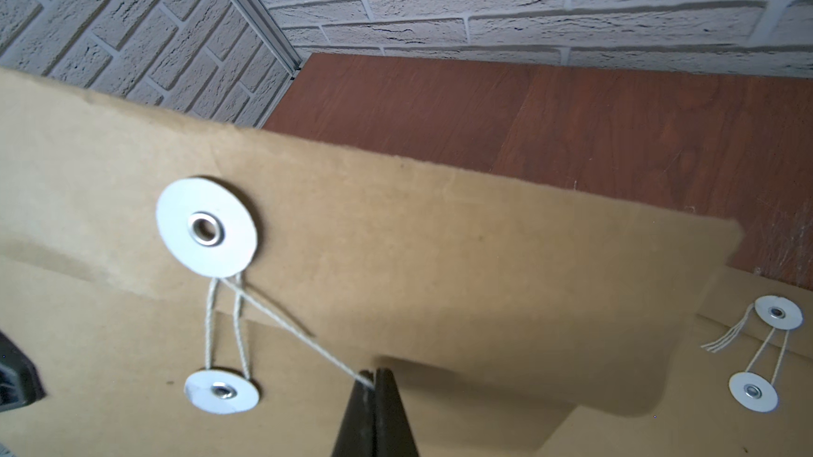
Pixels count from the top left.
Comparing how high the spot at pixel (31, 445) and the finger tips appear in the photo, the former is lower.
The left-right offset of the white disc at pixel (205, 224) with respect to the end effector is 4.1 cm to the left.
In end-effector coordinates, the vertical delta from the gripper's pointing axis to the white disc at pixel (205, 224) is 5.2 cm up.
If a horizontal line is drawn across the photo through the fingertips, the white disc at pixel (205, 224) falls above it.
